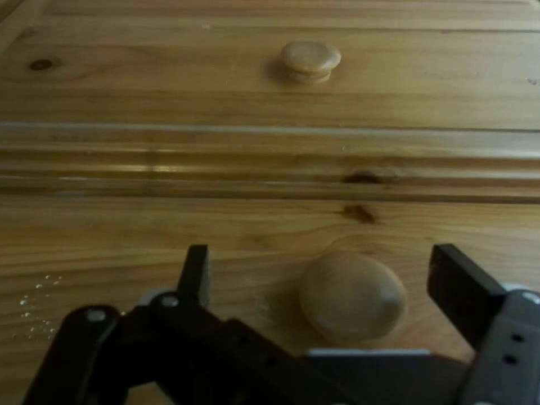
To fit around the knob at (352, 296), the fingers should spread 0.05 m.
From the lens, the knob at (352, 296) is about 0.18 m away.
